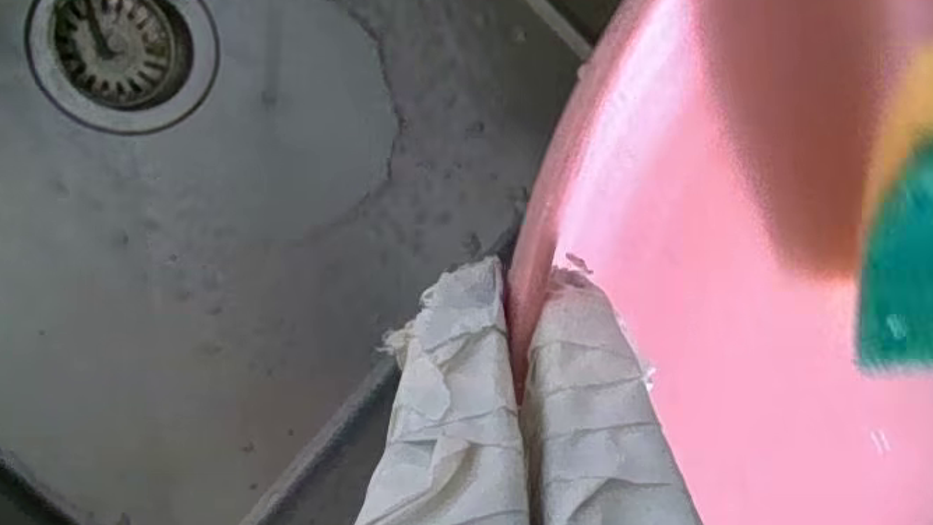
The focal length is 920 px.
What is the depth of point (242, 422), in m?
0.571
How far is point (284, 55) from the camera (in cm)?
61.2
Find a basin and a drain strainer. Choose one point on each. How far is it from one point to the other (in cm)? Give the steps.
Basin: at (39, 274), depth ~ 55.3 cm
Drain strainer: at (119, 37), depth ~ 58.7 cm
Offset in the image plane ~ 15.9 cm
Depth offset = 58.7 - 55.3 = 3.4 cm
Straight-line distance = sqrt(offset in the image plane**2 + depth offset**2) = sqrt(15.9**2 + 3.4**2) = 16.3 cm
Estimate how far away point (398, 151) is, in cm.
61.9
